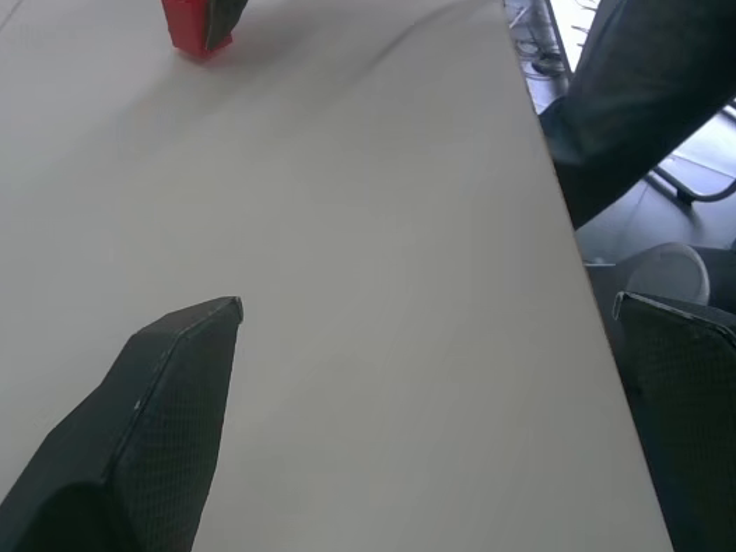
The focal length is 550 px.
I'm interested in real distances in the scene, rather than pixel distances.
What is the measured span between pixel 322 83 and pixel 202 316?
1.044 feet

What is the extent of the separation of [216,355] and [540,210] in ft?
0.868

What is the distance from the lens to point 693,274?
426 millimetres

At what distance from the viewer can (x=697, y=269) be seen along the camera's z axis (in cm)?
42.4

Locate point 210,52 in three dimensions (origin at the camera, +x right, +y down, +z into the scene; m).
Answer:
(-0.108, -0.155, 0.378)

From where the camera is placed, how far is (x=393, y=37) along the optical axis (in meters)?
0.408

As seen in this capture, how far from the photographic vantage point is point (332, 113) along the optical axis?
1.171 ft

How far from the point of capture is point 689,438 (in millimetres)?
81

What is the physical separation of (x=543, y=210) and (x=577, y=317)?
0.073 m

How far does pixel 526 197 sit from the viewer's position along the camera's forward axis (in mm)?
322

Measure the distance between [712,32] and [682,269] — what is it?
27.8 centimetres

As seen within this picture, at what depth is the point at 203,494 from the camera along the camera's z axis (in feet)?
0.265

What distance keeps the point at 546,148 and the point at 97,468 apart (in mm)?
338

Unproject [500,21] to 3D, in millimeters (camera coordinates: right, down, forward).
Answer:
(103, -199, 425)

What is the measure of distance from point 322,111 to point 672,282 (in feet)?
1.018

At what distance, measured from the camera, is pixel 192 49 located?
1.197 ft

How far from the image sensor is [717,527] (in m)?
0.073

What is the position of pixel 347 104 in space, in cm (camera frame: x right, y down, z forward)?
(-1.3, -11.4, 36.3)
